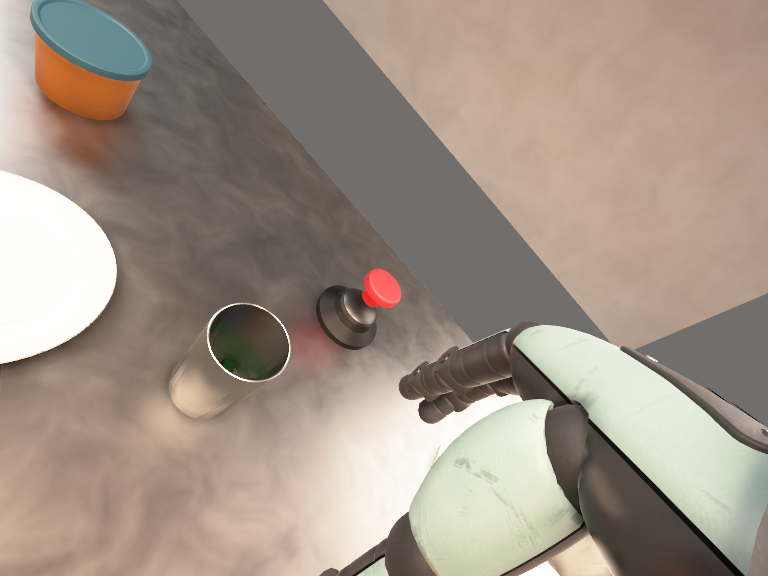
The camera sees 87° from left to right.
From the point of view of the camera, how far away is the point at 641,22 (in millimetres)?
3034

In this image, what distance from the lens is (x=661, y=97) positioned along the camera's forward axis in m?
3.170

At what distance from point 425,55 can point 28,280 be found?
161.23 inches

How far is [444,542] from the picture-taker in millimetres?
74

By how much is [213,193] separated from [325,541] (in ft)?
1.369

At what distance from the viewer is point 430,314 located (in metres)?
0.691

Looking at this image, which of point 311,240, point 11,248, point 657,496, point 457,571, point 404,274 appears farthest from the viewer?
point 404,274

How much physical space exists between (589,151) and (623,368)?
4.060 metres

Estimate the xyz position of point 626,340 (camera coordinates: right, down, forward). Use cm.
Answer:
(247.2, 53.5, 408.7)

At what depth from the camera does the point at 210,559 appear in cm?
31.2

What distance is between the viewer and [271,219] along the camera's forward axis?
55.7cm

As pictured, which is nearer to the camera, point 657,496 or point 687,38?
point 657,496

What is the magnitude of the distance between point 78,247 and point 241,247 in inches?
6.70

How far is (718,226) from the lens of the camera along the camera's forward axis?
3.371 m

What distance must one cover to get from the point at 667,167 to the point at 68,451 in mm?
4161

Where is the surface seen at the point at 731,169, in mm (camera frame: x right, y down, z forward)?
(2757, -940, 3180)

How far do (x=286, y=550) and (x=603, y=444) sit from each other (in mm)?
374

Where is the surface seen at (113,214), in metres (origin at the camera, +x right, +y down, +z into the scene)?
(-0.276, -0.075, 0.410)

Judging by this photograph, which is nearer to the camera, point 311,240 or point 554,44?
point 311,240

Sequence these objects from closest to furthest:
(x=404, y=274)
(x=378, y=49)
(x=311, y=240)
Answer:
(x=311, y=240), (x=404, y=274), (x=378, y=49)

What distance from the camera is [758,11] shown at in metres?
2.766

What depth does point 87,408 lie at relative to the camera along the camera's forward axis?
31.2 cm

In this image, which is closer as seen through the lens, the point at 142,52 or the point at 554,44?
the point at 142,52
